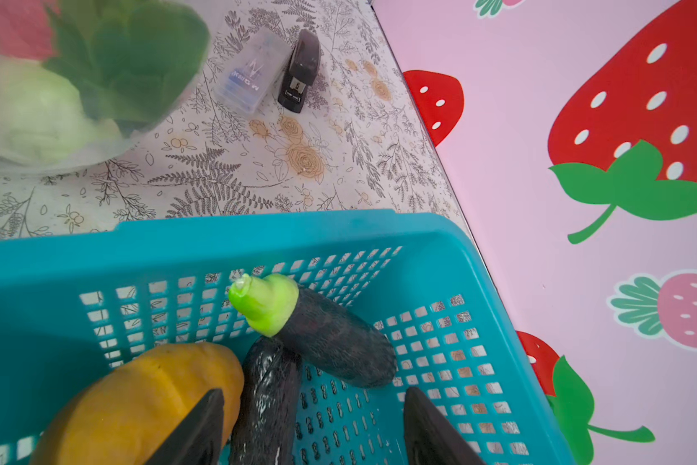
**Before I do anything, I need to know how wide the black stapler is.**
I'd estimate 32 mm.

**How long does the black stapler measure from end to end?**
Looks like 91 mm.

